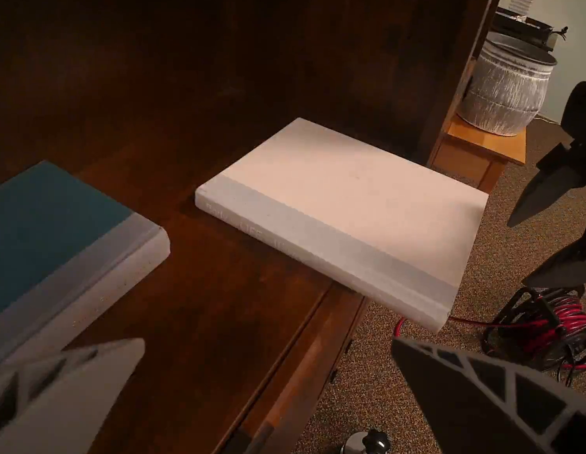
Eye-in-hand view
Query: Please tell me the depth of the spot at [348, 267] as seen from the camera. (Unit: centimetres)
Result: 30.3 centimetres.
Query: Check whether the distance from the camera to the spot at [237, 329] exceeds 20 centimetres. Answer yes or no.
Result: Yes.
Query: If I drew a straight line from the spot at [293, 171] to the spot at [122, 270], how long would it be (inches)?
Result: 7.7 inches.
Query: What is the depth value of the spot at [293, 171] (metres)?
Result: 0.388 metres.
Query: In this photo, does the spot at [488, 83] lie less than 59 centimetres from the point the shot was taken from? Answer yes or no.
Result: No.
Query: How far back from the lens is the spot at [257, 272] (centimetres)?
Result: 31.1 centimetres.
